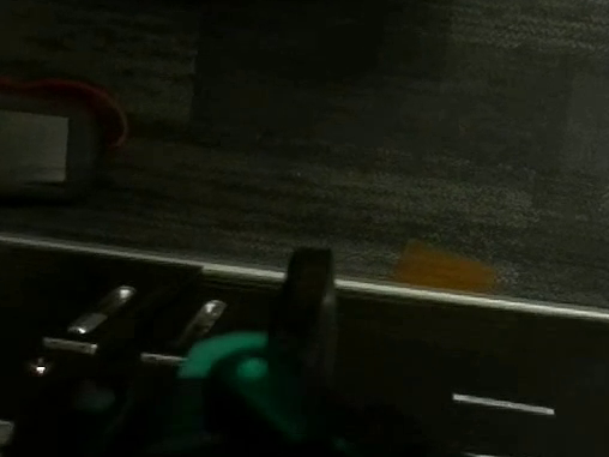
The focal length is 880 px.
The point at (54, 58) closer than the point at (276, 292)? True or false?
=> False
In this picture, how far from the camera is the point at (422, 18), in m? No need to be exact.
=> 1.3 metres
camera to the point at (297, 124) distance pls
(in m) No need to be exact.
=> 1.3 metres
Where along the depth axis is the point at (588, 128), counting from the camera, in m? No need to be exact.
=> 1.3 metres
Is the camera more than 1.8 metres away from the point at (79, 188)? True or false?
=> False
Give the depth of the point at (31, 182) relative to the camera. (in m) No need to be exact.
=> 1.3 metres
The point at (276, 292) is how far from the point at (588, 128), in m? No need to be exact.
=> 0.5 metres
